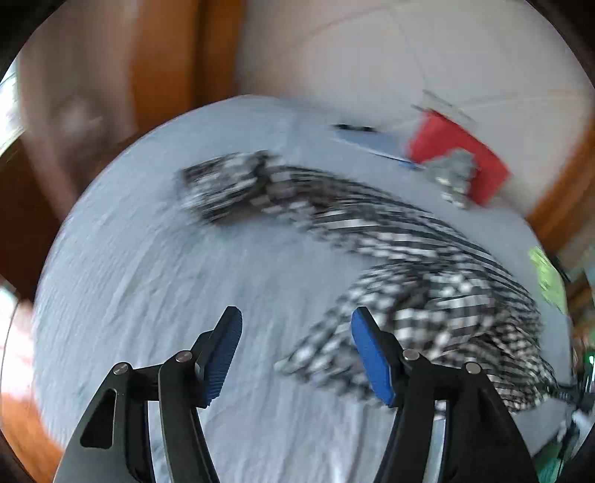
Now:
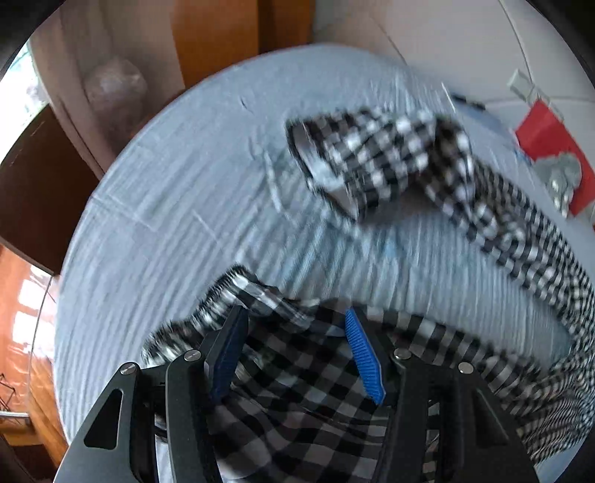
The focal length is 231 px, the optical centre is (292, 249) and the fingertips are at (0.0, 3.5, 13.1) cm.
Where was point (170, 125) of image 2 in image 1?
[112, 176]
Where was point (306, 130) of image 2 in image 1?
[185, 175]
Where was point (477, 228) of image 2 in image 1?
[296, 218]
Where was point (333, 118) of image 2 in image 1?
[200, 167]
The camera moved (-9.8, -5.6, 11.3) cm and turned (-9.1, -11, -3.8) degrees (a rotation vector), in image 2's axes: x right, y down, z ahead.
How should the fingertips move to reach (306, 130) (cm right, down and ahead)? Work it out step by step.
Same point in image 1: (185, 175)
Lens distortion: too large to triangulate
Depth by eye ~ 16.5 cm
Right of the camera ~ 1.1 cm
Down from the camera ~ -9.5 cm
From the fingertips = (right, down, depth) - fingertips = (1.1, -9.5, 16.5) - (0.0, 3.5, 13.1) = (1.1, -13.0, 3.4) cm
Between the fingers? no
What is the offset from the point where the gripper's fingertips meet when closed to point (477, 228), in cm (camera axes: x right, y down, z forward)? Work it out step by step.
Same point in image 1: (296, 218)
Lens distortion: too large to triangulate
Depth by eye ~ 15.7 cm
Right of the camera ~ 16.5 cm
Down from the camera ~ -1.9 cm
From the fingertips = (right, down, depth) - fingertips = (16.5, -1.9, 15.7) - (0.0, 3.5, 13.1) = (16.5, -5.4, 2.6) cm
Between the fingers? no
